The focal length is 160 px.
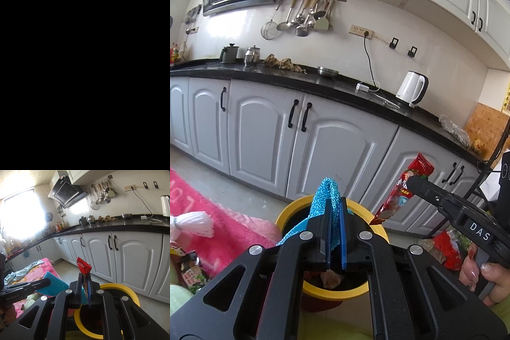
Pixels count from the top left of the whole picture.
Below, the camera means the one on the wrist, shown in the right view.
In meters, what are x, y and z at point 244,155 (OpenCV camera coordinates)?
(-0.520, -0.076, 0.764)

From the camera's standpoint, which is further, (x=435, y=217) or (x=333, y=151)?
(x=435, y=217)

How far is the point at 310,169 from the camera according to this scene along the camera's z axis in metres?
0.764

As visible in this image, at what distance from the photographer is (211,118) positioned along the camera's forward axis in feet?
2.134

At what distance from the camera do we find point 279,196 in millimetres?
923

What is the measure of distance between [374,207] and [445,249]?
0.544m

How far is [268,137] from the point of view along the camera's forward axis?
27.05 inches

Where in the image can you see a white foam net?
[187, 225]

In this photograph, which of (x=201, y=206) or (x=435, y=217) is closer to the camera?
(x=201, y=206)

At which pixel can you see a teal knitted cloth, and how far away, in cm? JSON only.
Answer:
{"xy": [327, 195], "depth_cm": 12.2}

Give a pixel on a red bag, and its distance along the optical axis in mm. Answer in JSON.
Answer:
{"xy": [446, 248], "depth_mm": 732}

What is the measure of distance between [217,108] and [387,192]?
3.251 ft

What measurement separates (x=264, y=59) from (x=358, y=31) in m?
0.739

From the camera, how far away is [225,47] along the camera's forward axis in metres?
0.721

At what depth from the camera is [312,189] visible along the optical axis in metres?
0.832

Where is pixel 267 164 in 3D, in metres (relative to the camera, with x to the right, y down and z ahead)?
(-0.374, -0.025, 0.777)

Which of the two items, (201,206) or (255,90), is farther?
(255,90)

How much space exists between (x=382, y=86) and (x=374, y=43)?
328mm

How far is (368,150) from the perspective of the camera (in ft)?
2.206

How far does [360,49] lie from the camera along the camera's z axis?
34.20 inches

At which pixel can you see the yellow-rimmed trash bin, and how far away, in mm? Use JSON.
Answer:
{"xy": [331, 292], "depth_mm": 232}
